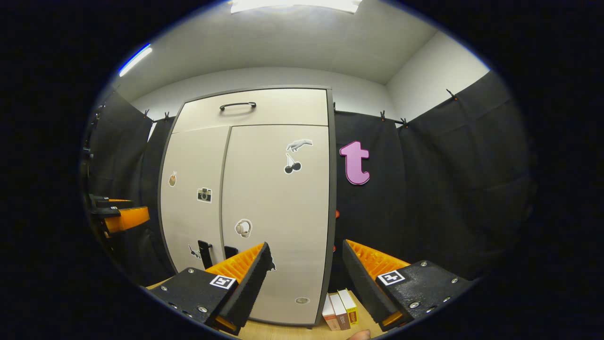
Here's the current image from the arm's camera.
extra camera distance the point at (385, 179) compared to the shoe cabinet at (273, 208) (inches) = 20.4
estimated depth of the point at (276, 264) (inches) = 11.8
the point at (423, 214) vs the point at (343, 92) closest = point at (423, 214)
